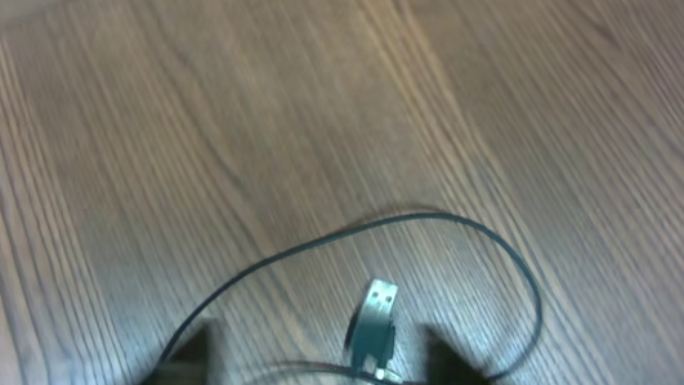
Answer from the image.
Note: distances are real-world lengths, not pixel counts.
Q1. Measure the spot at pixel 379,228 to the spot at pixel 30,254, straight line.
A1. about 246 millimeters

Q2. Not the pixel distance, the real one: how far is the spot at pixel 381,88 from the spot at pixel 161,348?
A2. about 236 millimeters

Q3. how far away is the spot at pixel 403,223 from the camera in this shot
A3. about 289 millimeters

